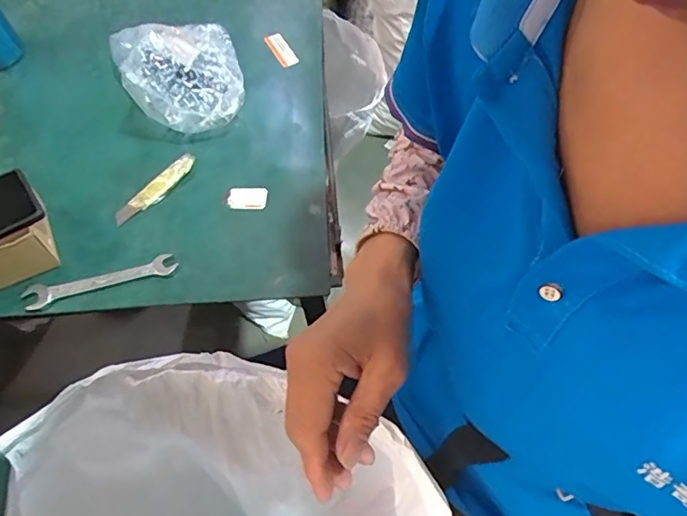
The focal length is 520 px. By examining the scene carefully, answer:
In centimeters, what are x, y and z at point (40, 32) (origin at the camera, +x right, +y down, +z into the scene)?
(-45.0, -33.6, 81.0)

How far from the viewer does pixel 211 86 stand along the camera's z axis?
2.304ft

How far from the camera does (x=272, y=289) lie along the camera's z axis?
0.535 m

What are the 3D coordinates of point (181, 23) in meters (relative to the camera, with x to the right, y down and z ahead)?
(-0.230, -0.334, 0.759)

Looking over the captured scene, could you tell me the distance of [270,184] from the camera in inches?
24.30

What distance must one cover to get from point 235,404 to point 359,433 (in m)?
0.181

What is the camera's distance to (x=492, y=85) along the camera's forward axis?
0.202m

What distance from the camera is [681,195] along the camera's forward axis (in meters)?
0.159

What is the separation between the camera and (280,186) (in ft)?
2.010

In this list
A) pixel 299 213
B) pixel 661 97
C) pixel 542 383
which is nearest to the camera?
pixel 661 97

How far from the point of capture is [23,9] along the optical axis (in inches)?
32.34

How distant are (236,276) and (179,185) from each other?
0.512 feet

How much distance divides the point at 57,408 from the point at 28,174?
320 millimetres

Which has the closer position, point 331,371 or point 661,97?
point 661,97

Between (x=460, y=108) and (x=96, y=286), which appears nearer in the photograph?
(x=460, y=108)

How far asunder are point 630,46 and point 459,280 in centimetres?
17.5

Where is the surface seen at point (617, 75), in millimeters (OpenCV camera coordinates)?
(93, -62, 168)

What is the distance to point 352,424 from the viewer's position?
0.304 metres

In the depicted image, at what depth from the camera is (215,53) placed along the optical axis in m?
0.716

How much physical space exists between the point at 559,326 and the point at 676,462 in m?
0.073

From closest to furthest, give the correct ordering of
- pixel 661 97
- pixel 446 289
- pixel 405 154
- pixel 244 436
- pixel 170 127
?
pixel 661 97
pixel 446 289
pixel 405 154
pixel 244 436
pixel 170 127

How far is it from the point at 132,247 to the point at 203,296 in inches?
4.09

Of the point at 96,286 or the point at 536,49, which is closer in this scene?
the point at 536,49
